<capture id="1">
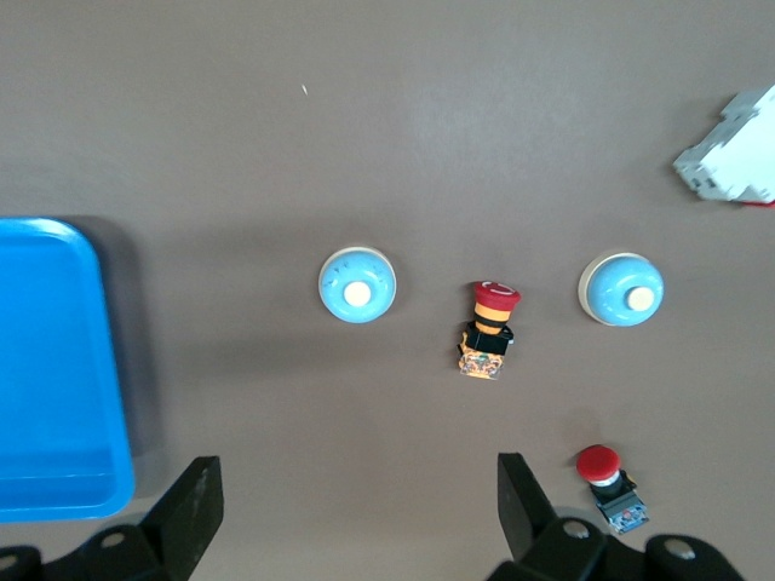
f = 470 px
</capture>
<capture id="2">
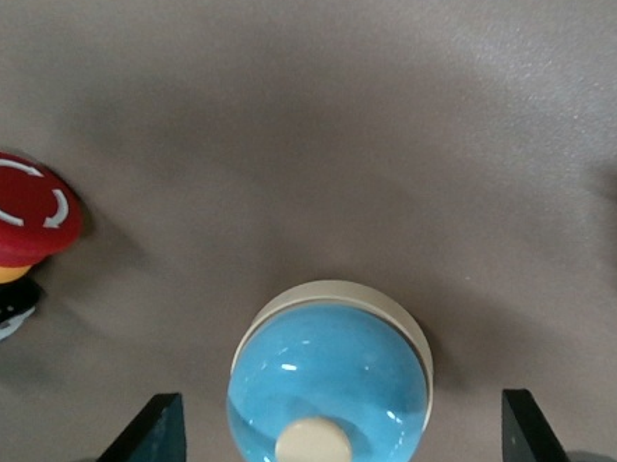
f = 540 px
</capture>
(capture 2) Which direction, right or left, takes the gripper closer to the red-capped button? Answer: left
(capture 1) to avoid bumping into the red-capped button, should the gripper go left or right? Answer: left
